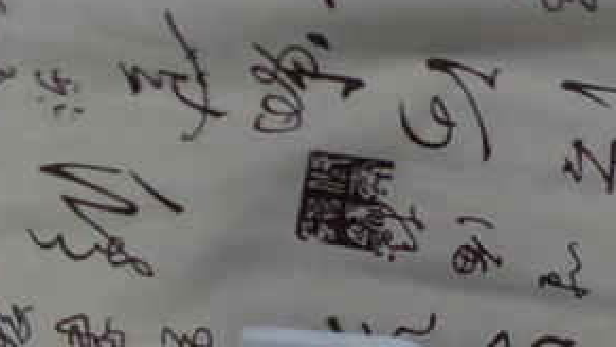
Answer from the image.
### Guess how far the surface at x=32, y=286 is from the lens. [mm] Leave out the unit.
327

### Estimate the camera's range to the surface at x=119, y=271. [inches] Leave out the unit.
12.8

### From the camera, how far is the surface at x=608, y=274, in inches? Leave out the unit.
12.3

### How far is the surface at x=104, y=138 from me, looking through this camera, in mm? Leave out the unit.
327

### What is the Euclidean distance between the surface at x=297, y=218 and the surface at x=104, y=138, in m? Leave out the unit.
0.067

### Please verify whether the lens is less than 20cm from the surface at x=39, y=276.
nope

